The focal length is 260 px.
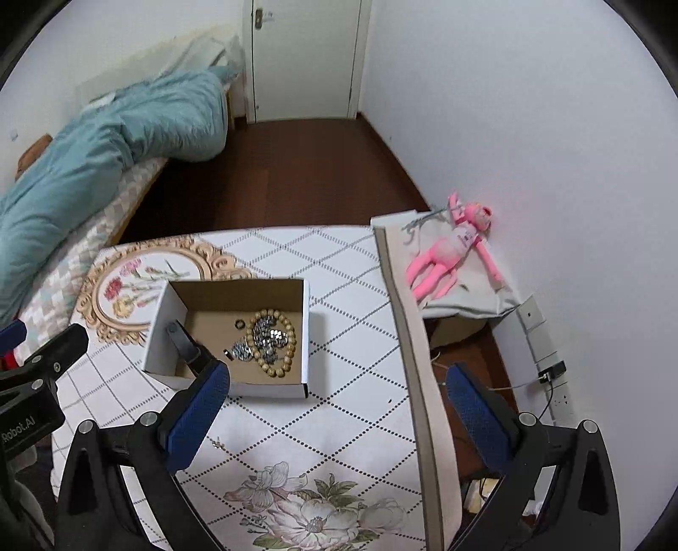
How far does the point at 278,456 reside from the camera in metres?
0.240

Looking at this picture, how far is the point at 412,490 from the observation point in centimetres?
22.4

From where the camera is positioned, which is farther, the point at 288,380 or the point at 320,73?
the point at 320,73

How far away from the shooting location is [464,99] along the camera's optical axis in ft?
2.194

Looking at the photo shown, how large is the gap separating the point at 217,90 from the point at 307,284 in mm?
1448

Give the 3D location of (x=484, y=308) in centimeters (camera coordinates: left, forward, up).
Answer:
(-41.2, 65.1, -5.6)

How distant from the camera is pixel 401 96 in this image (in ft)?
3.690

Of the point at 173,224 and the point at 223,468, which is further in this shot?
the point at 173,224

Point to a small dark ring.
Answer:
[240,324]

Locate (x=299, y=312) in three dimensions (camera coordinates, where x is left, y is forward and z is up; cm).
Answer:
(5.0, 34.3, -3.2)

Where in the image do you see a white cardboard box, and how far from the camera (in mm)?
(305,321), 259 mm

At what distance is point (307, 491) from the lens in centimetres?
22.0

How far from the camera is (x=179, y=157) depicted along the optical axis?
79.0 centimetres

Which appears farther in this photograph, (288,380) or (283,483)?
(288,380)

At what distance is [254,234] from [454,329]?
583 mm

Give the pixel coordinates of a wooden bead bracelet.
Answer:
[288, 339]

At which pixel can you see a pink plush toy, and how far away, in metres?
[453,248], 0.721 metres

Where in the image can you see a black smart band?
[186,341]

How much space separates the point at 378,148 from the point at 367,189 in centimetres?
55.5

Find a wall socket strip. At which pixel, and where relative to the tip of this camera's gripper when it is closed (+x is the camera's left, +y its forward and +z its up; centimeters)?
(546, 360), offset (-55.5, 38.1, -15.6)

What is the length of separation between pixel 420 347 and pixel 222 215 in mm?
1068

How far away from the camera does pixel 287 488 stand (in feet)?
0.720

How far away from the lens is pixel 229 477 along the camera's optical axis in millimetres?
217
